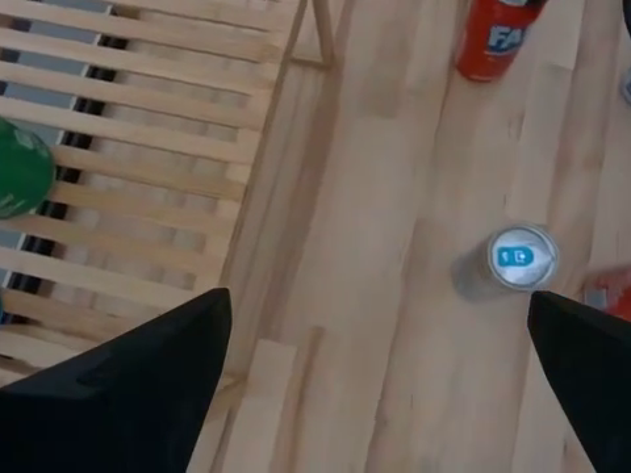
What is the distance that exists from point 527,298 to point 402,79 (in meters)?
0.281

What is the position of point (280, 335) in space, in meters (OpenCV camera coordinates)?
(-0.035, 0.103, 0.446)

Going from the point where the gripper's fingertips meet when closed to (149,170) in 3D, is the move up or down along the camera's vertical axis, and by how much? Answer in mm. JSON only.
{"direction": "up", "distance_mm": 67}

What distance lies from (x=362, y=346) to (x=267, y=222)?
0.166 m

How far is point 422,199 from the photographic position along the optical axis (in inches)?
17.97

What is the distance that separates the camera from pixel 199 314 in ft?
0.292

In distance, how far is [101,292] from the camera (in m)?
0.298

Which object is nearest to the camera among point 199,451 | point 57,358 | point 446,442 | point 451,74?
point 57,358

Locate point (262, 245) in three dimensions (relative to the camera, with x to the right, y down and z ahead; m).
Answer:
(-0.056, 0.009, 0.467)

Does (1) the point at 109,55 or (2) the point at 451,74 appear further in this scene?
(2) the point at 451,74

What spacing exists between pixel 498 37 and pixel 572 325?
390 millimetres

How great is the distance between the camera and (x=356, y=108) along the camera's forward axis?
0.485 metres

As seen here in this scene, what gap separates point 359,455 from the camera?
414mm

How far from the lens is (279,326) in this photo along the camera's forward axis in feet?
1.469

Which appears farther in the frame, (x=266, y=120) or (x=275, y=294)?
(x=275, y=294)

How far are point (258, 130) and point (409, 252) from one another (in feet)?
0.713

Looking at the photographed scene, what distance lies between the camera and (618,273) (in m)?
0.362

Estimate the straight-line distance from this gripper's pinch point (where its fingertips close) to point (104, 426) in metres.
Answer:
0.068

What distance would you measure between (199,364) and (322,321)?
36.2 centimetres

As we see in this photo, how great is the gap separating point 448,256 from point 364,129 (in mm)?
171

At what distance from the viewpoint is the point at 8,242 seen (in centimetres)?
33.3

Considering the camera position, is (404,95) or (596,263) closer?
(596,263)

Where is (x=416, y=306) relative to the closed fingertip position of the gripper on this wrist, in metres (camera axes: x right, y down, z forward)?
(0.085, 0.053, 0.327)

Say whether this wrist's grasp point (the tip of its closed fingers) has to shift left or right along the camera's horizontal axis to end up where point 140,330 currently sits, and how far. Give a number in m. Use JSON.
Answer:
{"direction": "left", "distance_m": 0.053}

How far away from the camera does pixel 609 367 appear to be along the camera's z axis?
76 millimetres

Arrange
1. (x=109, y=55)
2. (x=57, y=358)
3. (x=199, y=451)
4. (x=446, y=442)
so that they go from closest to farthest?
(x=57, y=358) → (x=109, y=55) → (x=446, y=442) → (x=199, y=451)

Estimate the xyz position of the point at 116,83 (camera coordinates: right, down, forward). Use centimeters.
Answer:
(-16.0, -12.4, 35.8)
